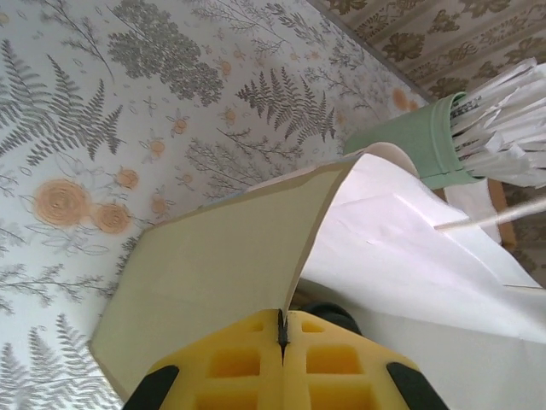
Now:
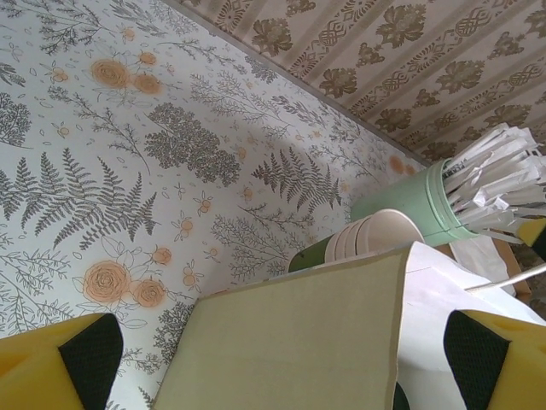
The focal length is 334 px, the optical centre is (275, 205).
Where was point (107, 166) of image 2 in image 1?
[60, 68]
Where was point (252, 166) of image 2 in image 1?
[237, 84]
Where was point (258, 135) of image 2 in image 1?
[247, 49]
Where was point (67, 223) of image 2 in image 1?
[11, 132]
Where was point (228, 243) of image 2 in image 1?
[204, 170]
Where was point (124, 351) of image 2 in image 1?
[84, 278]
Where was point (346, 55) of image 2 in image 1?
out of view
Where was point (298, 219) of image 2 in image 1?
[285, 149]
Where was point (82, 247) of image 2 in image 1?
[31, 162]
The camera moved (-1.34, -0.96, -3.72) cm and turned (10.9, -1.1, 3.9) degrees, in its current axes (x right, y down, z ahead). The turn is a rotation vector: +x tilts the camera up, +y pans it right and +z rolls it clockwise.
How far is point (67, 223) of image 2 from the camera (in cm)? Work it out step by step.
In image 1: (11, 132)
Lens distortion: small
Without the rotation = (11, 132) rotated by (-10.9, 1.1, -3.9) degrees = (24, 214)
Disparity in x = 24 − 67 = -43 px
Pixels from centre = 24 − 275 = -251 px
Depth = (focal length × move right − pixels from centre × move ahead) / disparity = (334 × (-1.34) − (-251) × (-3.72)) / (-43) = (-447.56 − 933.72) / (-43) = -1381.28 / (-43) = 32.1 cm
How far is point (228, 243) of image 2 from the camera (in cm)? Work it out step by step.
In image 1: (204, 170)
Lens distortion: small
Without the rotation = (204, 170) rotated by (-10.9, 1.1, -3.9) degrees = (211, 238)
Disparity in x = 211 − 228 = -17 px
Pixels from centre = 211 − 275 = -64 px
Depth = (focal length × move right − pixels from centre × move ahead) / disparity = (334 × (-1.34) − (-64) × (-3.72)) / (-17) = (-447.56 − 238.08) / (-17) = -685.64 / (-17) = 40.3 cm
